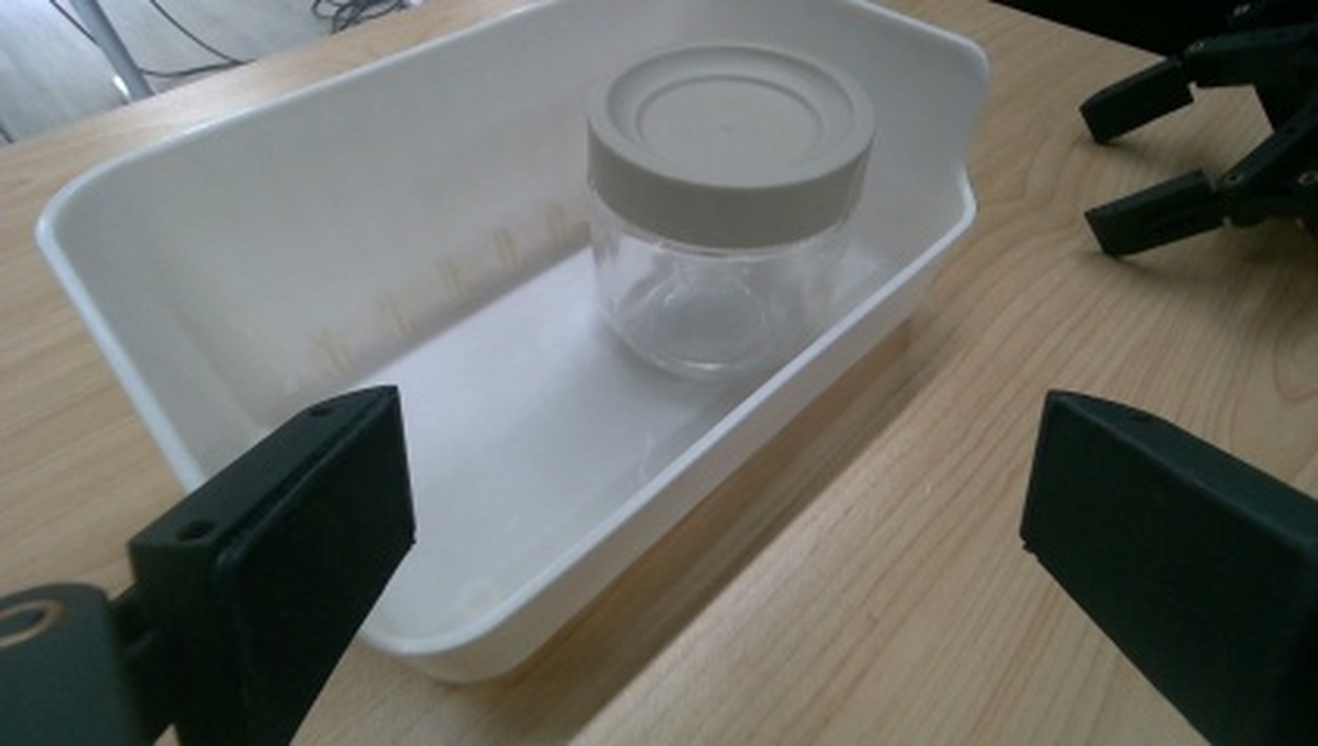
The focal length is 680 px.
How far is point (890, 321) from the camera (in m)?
0.223
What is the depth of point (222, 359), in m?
0.199
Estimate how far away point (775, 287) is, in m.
0.191
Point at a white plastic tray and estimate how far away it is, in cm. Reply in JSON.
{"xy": [321, 250], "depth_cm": 21.2}
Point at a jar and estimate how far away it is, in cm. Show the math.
Pixel: (728, 122)
Edge pixels: (730, 45), (730, 374)
Size in pixels = 374 - 45 = 329 px
Physical size ≈ 10.1 cm
Distance = focal length · physical size / size in pixels = 680 · 10.1 / 329 = 20.9 cm
